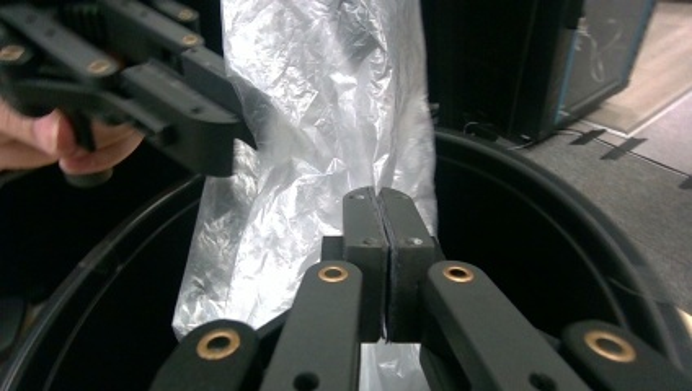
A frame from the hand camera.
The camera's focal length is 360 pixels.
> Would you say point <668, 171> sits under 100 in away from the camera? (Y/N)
Y
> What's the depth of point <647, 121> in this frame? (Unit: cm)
Maybe 155 cm.
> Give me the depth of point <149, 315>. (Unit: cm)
21 cm or so.
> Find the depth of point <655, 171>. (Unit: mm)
It's 1334 mm away.
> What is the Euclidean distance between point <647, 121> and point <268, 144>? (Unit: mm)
1985 mm
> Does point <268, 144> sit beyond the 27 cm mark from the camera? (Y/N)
N
